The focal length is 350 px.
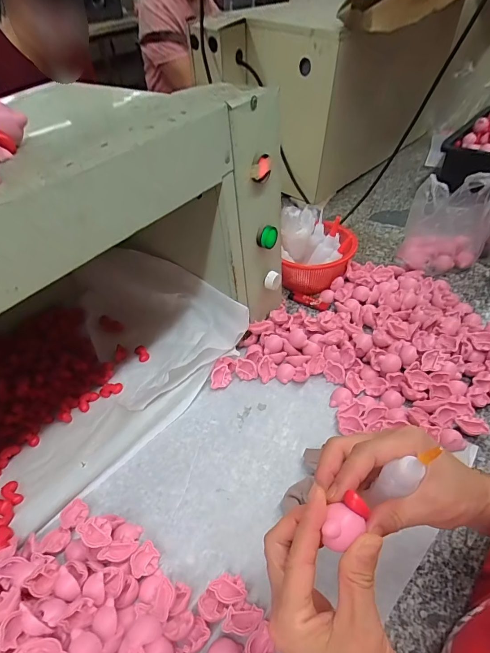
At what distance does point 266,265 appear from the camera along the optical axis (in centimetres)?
54.1

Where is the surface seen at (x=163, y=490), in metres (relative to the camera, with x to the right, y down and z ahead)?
(-0.098, 0.200, 0.386)

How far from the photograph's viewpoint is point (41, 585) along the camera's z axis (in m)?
0.29

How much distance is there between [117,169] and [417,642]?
1.565ft

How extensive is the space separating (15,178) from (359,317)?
470 mm

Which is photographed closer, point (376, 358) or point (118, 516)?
point (118, 516)

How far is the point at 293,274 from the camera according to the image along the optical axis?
0.63 metres

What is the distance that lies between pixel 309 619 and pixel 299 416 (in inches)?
11.86

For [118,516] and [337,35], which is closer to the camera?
[118,516]

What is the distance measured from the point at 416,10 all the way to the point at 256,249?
1.544ft

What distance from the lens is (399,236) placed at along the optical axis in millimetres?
786

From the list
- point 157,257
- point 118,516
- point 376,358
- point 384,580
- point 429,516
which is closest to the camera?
point 429,516

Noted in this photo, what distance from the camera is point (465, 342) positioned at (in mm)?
502

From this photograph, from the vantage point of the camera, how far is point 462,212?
63.5 centimetres

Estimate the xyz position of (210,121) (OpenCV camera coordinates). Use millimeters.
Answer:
(-32, -183, 388)

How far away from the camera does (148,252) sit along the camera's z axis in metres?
0.58

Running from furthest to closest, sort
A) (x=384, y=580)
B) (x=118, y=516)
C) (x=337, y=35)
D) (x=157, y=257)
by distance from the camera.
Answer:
(x=337, y=35), (x=157, y=257), (x=118, y=516), (x=384, y=580)

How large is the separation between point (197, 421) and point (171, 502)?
0.12 meters

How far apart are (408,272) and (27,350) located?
636 mm

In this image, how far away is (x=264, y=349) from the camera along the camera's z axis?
53.6 centimetres

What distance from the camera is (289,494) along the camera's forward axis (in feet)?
1.16

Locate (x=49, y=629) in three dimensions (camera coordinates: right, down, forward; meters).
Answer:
(-0.169, 0.261, 0.250)
